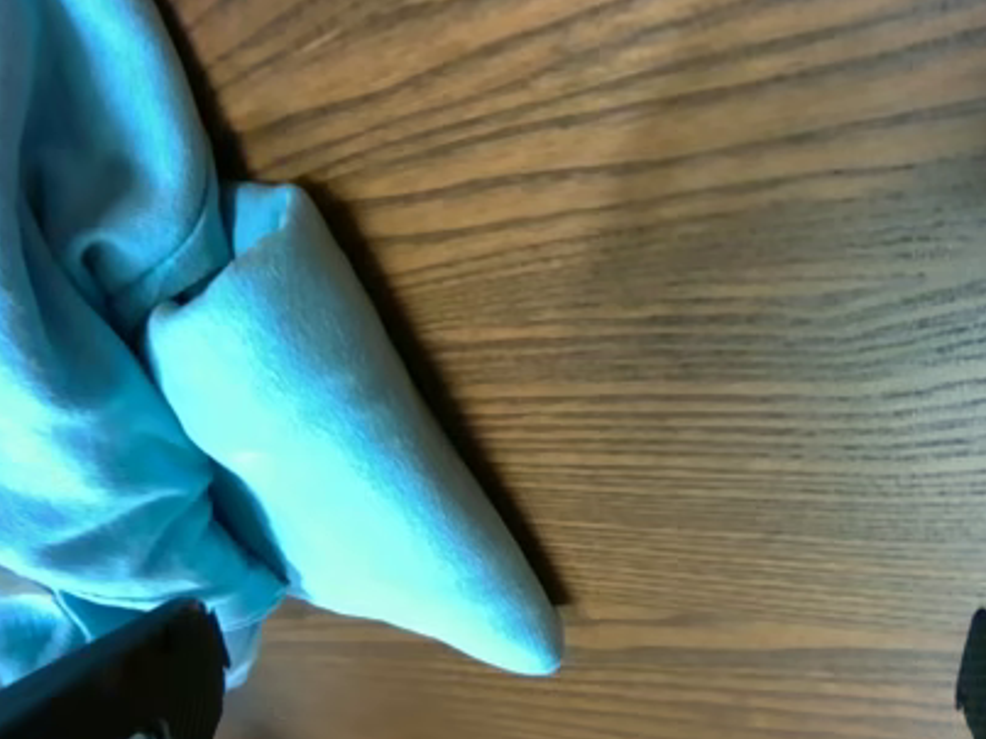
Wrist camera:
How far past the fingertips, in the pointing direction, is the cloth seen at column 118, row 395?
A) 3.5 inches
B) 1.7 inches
A
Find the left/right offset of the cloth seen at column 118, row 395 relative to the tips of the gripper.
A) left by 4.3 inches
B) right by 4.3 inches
A
